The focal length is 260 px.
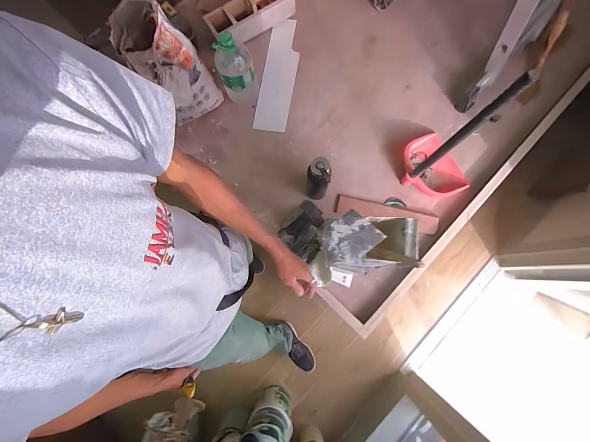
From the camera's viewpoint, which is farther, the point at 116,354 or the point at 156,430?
the point at 156,430

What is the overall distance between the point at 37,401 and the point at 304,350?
111.1cm

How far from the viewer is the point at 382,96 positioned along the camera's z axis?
118.2 centimetres

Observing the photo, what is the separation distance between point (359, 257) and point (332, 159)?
25.68 inches

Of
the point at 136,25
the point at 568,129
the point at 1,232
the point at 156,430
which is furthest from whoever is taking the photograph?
the point at 568,129

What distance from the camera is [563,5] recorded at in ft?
3.296

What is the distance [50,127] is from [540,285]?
176.1 centimetres

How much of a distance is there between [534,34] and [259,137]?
127.1 cm

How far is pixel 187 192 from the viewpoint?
0.446 metres

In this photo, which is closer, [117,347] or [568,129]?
[117,347]

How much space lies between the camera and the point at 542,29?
1.095m

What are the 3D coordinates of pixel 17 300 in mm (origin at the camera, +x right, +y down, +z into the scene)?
(-172, 49, 159)

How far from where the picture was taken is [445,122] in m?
1.143

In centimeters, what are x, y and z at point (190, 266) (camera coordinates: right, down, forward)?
(-13.4, 5.8, 32.8)

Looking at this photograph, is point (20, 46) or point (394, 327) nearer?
point (20, 46)

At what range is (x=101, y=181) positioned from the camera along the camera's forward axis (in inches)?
7.74

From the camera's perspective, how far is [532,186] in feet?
4.706

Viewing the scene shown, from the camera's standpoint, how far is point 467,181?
1054 millimetres

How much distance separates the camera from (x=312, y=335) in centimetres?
127.1

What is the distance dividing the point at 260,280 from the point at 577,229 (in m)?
1.387

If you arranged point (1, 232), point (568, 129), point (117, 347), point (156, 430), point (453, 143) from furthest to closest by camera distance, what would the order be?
point (568, 129) → point (156, 430) → point (453, 143) → point (117, 347) → point (1, 232)

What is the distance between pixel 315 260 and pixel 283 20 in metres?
1.134

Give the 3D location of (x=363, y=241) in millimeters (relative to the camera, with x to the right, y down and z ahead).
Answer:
(153, 47, 573)
